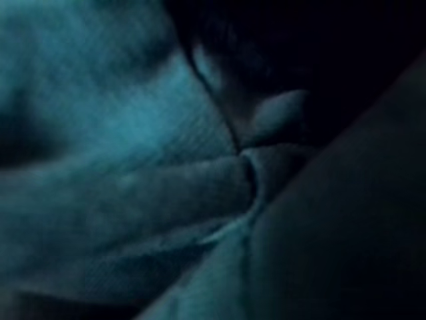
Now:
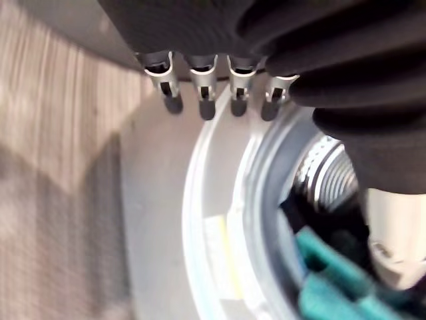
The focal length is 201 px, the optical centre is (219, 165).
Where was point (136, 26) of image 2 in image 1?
moved
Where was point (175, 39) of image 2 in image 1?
moved
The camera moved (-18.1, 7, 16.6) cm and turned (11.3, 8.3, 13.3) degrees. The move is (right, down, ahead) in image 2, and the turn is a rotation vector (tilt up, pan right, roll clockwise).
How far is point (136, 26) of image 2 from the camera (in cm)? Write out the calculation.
Same point in image 1: it moved, so can't triangulate
Estimated depth ≈ 7.2 cm
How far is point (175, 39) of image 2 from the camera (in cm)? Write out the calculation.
Same point in image 1: it moved, so can't triangulate
Estimated depth ≈ 7.5 cm
